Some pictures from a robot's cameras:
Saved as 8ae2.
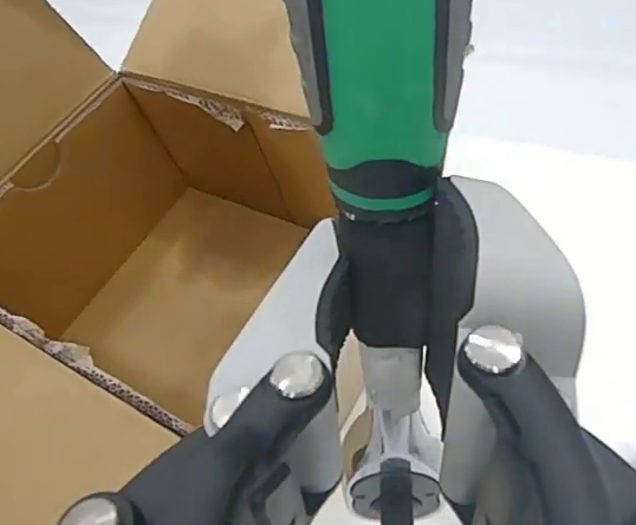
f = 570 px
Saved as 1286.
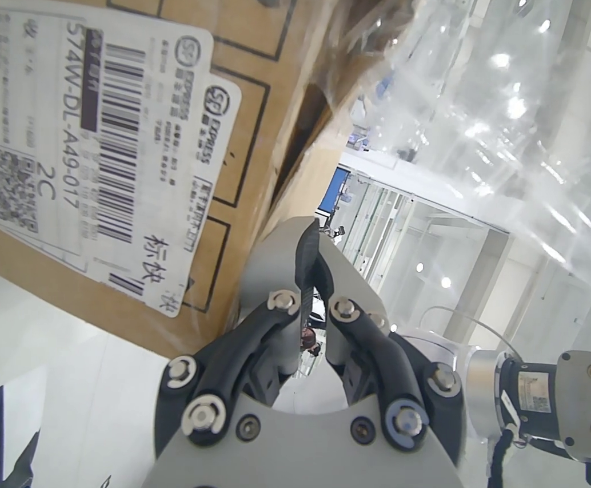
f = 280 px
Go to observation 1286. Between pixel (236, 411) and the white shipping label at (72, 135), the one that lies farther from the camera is the white shipping label at (72, 135).
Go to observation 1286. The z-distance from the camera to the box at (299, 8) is 0.07m.
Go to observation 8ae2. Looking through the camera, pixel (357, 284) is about 0.12m away.
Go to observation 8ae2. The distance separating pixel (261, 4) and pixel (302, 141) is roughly 0.13m.
